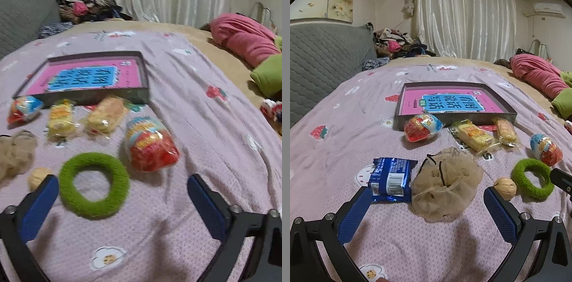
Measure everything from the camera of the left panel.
The camera sees the red snack bag at pixel column 151, row 145 at a depth of 0.159 m.
The estimated width of the red snack bag at pixel column 151, row 145 is 0.053 m.
The distance from the camera to the walnut at pixel column 38, row 176 comes out to 0.153 m.
